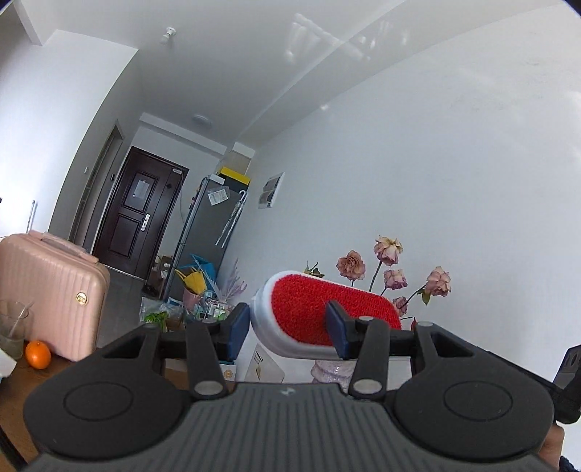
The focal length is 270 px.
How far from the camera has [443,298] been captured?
0.745 m

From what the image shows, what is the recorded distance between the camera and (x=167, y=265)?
3726 mm

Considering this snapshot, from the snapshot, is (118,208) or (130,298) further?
(118,208)

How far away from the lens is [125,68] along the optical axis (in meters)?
2.027

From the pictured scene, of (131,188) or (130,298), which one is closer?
(130,298)

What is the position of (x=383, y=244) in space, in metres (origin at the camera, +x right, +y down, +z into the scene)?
(0.239, 0.007, 0.660)

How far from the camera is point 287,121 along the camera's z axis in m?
2.737

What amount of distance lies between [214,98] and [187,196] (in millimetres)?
2112

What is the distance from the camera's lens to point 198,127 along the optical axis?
386.7 centimetres

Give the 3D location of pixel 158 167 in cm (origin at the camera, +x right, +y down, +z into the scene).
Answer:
(-232.1, -132.3, 428.0)

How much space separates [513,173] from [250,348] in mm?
1801

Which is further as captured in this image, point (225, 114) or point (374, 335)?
point (225, 114)

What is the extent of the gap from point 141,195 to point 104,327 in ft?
9.268

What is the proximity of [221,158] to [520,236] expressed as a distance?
4695 mm

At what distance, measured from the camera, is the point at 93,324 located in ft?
1.518

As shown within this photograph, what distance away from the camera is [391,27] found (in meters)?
1.099

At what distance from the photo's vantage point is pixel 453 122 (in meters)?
0.892

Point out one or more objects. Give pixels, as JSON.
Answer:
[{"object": "brown wooden bench", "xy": [22, 385]}, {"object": "ribbed pink hard-shell suitcase", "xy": [47, 291]}, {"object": "round orange fruit", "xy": [37, 355]}, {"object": "clear glass beaker", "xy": [13, 330]}]
